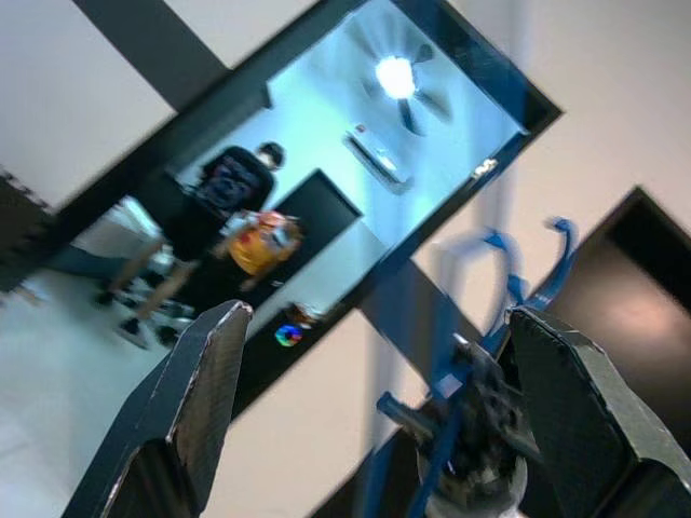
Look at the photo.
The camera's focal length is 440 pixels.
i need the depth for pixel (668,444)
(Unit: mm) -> 65
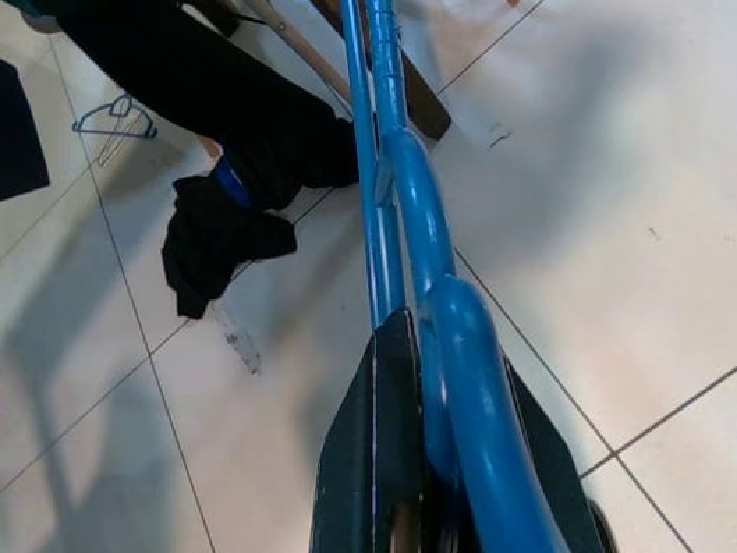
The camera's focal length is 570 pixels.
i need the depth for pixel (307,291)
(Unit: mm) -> 947
